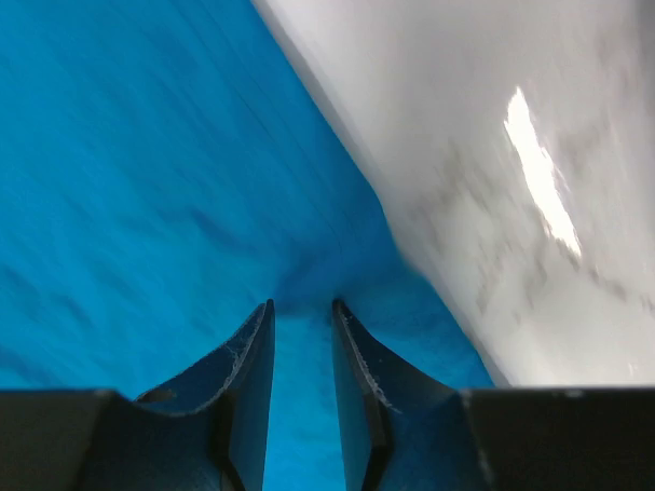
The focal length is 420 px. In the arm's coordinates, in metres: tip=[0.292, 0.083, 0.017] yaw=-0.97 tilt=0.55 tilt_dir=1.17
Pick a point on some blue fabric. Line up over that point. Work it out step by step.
Blue fabric: at (160, 179)
Spot straight below the gripper: (307, 305)
Error right in the image ≈ -0.053 m
Error up in the image ≈ 0.045 m
Image right, in the arm's axes = (cos(yaw), sin(yaw)) = (cos(-0.97), sin(-0.97)) = (0.565, -0.825)
Image up, in the arm's axes = (-sin(yaw), cos(yaw)) = (0.825, 0.565)
Move = error right × image right + error up × image up = -0.053 × (0.565, -0.825) + 0.045 × (0.825, 0.565) = (0.007, 0.069) m
Goal = tip + move = (0.292, 0.083) + (0.007, 0.069) = (0.299, 0.152) m
Distance to move = √(0.007² + 0.069²) = 0.069 m
Lined up before the move (within 0.02 m)? 0.069 ≥ 0.02, so no
